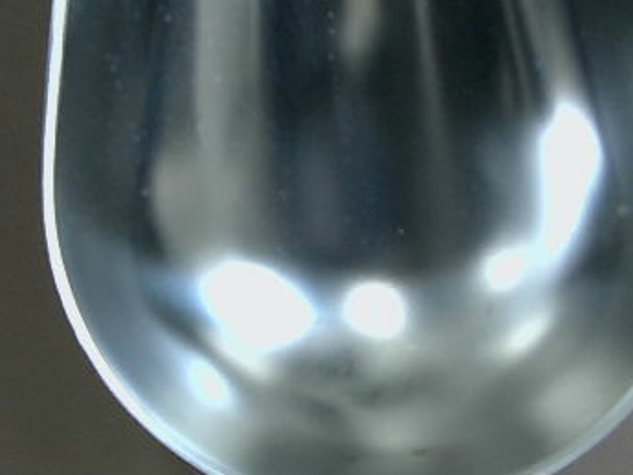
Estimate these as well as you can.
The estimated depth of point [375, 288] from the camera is 0.160 metres.
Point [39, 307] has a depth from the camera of 0.176 metres.
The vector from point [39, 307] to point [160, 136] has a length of 0.049 metres.
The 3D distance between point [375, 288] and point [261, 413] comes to 0.032 metres.
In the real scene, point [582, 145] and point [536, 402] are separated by 0.048 metres, point to point.
